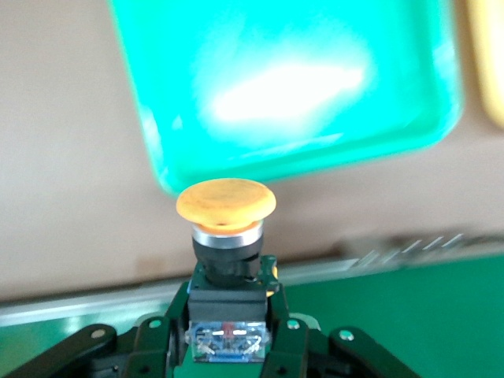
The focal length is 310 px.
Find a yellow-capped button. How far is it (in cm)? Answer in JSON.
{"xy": [224, 206], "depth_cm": 12.3}
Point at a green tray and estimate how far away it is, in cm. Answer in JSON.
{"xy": [257, 90], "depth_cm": 26.9}
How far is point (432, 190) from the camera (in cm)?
26.8
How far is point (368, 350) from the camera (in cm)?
10.0
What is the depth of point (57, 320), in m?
0.246
